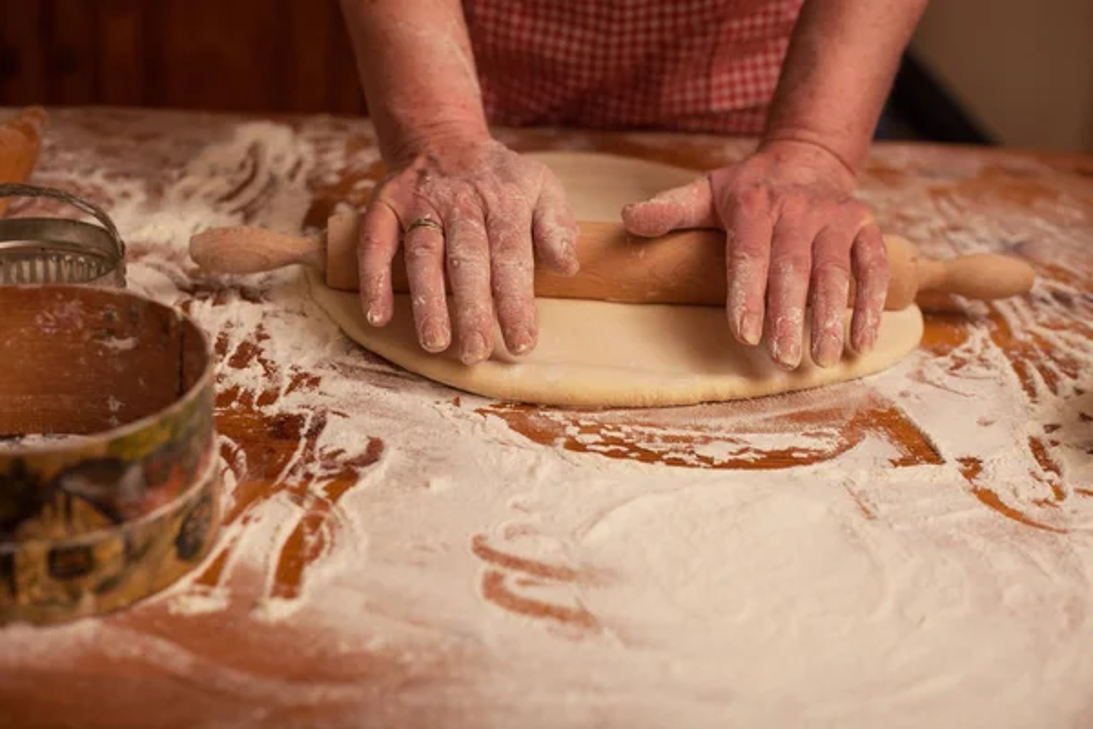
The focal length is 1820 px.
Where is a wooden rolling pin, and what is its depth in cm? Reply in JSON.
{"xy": [605, 265], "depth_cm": 92.6}
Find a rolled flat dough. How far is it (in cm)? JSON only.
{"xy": [614, 328], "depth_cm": 91.7}
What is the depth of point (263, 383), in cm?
87.2
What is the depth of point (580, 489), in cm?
80.5
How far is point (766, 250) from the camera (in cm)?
90.4
